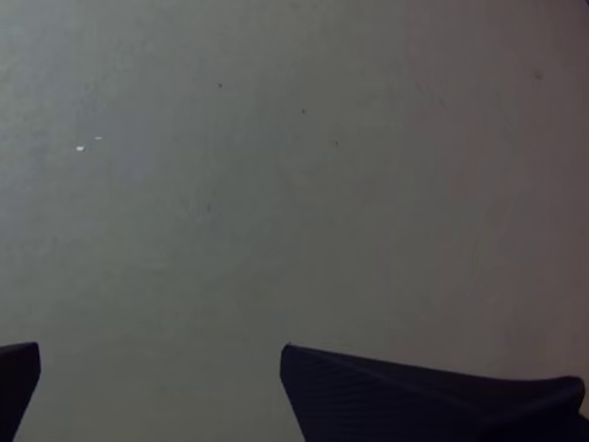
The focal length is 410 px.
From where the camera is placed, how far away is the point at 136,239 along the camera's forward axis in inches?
19.51

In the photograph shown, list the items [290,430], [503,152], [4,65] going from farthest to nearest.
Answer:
[503,152] → [290,430] → [4,65]

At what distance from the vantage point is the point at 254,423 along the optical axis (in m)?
0.553

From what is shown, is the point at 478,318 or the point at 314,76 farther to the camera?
the point at 478,318

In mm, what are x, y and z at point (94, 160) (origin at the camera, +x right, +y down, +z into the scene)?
(-250, -81, 474)

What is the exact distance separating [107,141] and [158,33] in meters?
0.167

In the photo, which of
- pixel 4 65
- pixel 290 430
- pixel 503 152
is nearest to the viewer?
pixel 4 65

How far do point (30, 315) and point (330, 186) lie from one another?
449mm

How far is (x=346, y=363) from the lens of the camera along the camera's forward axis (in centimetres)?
8.3

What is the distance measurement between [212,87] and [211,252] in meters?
0.220

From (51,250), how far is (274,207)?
11.84 inches

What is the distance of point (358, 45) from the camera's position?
0.576 meters

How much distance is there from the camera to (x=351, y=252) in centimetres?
57.9

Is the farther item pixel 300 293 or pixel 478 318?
pixel 478 318

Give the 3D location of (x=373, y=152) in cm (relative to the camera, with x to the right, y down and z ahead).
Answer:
(11.9, -9.8, 58.5)

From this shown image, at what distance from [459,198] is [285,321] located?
341mm

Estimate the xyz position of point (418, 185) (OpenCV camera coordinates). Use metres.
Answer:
(0.193, -0.055, 0.607)

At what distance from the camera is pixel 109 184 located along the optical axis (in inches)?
18.97

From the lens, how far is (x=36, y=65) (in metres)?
0.443

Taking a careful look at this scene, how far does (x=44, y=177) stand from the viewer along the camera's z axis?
45.5 centimetres

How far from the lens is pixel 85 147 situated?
1.542 ft

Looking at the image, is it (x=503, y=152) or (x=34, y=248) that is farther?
(x=503, y=152)

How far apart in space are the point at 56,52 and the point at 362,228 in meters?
0.487
